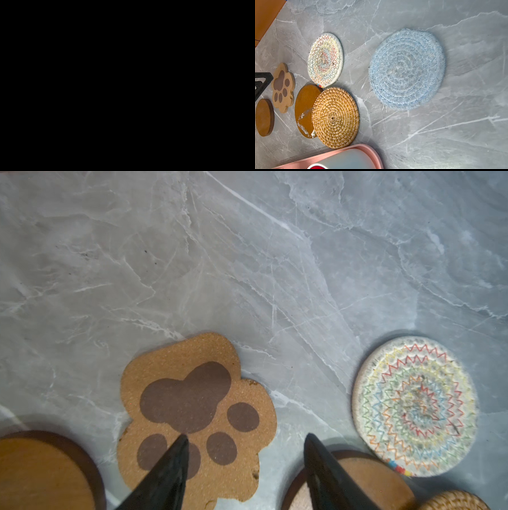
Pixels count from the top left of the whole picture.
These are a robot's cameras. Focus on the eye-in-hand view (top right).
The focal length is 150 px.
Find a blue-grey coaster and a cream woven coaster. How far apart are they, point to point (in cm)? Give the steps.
Blue-grey coaster: at (405, 68), depth ≈ 20.9 cm
Cream woven coaster: at (325, 60), depth ≈ 30.5 cm
Difference across the image ≈ 13.7 cm
Depth difference = 30.5 - 20.9 = 9.6 cm
Straight-line distance = sqrt(difference across the image^2 + depth difference^2) = sqrt(13.7^2 + 9.6^2) = 16.7 cm
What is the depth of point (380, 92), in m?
0.23
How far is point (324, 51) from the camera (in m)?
0.31
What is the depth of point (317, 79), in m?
0.32
